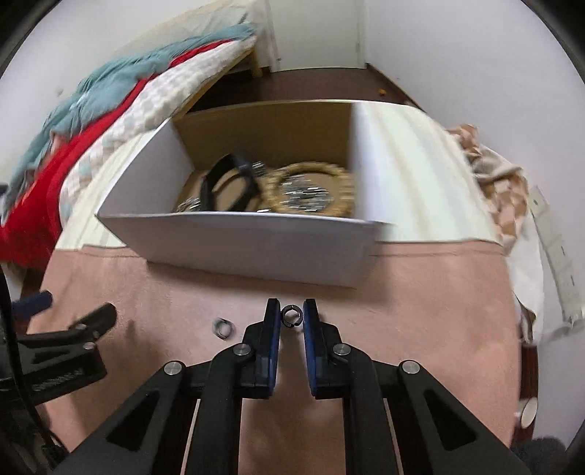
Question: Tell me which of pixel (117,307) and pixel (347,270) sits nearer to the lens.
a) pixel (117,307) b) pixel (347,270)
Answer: b) pixel (347,270)

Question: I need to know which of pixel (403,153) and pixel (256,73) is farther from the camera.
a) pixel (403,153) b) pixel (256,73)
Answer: b) pixel (256,73)

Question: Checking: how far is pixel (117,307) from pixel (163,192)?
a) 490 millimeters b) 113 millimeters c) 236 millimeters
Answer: b) 113 millimeters

